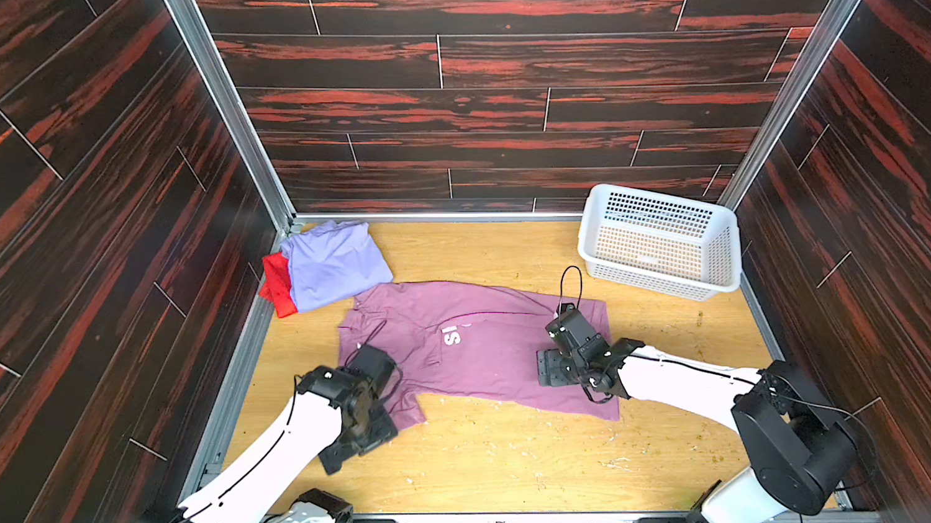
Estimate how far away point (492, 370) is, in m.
0.960
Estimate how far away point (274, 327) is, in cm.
102.7
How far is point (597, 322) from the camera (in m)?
1.020
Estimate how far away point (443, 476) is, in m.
0.829
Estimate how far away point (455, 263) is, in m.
1.150
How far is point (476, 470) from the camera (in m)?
0.834
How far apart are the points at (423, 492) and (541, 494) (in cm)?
21.1
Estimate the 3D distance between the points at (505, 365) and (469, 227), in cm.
41.3
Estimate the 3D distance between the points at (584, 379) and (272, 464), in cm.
42.4
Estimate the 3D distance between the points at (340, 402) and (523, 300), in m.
0.555
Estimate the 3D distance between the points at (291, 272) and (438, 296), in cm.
33.8
